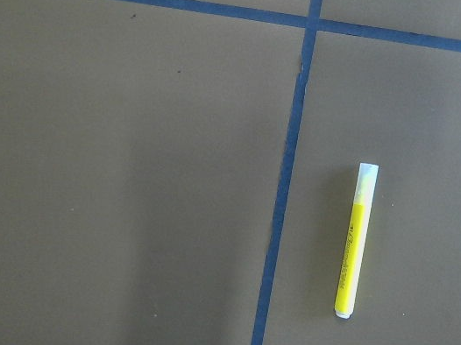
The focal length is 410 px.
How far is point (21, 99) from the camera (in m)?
0.368
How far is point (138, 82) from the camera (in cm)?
36.3
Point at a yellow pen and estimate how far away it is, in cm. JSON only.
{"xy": [367, 171], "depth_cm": 34.3}
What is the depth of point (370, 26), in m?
0.354
